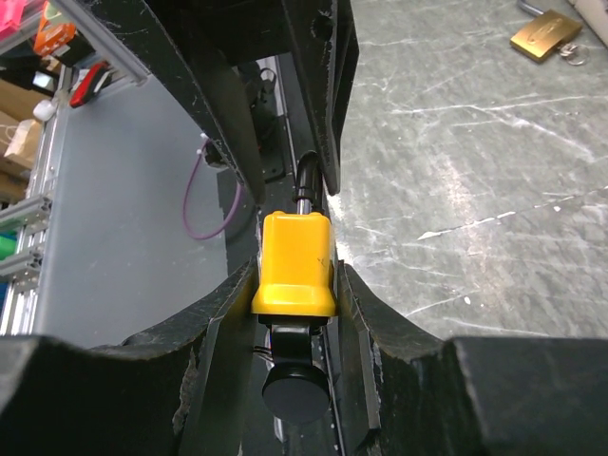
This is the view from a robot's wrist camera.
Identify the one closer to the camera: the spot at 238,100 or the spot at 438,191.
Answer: The spot at 238,100
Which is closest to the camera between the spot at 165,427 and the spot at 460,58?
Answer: The spot at 165,427
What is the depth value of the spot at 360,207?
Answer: ~496mm
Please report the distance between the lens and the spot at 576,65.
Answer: ~463mm
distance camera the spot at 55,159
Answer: ~790mm
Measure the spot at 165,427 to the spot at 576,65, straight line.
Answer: ~587mm
